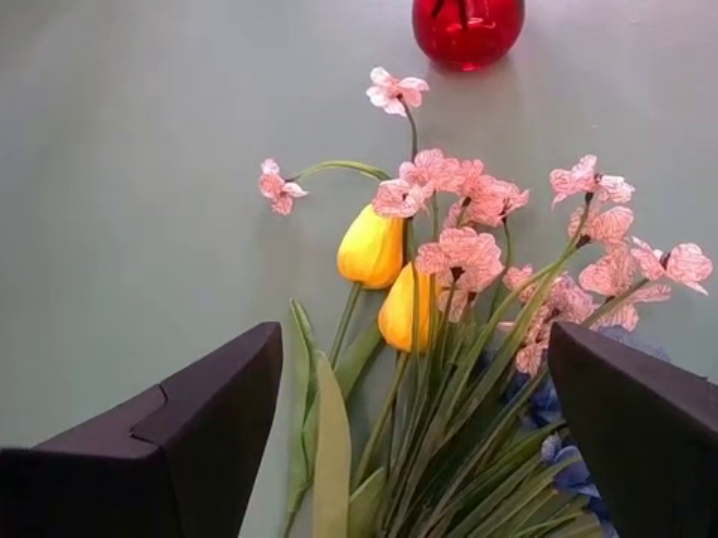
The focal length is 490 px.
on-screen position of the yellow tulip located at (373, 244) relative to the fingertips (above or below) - Above.
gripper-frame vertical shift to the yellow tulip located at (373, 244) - 2 centimetres down.
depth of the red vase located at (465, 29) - 29 centimetres.
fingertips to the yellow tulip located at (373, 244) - 14 centimetres.
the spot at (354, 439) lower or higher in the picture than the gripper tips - Lower.
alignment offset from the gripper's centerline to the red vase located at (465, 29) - 4 centimetres to the right, 9 centimetres up.
